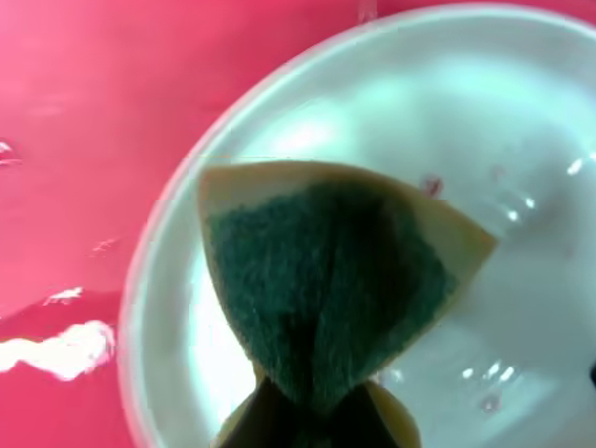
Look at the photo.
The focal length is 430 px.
From the viewpoint of this photo, the surface at (509, 86) is 0.13m away.
The distance from the camera to the surface at (121, 371) is 0.14m.
Measured point to point, the surface at (509, 86) and the tray @ (28, 97) are 0.14m apart.
Seen from the camera, the surface at (64, 94) lies at a depth of 0.12m.
Seen from the camera, the tray @ (28, 97) lies at a depth of 0.12m.
Between the surface at (7, 344) and the surface at (359, 395), the one closer to the camera is the surface at (359, 395).
The image puts the surface at (59, 39) at a depth of 0.11m.
The surface at (170, 237) lies at roughly 0.13m from the camera.
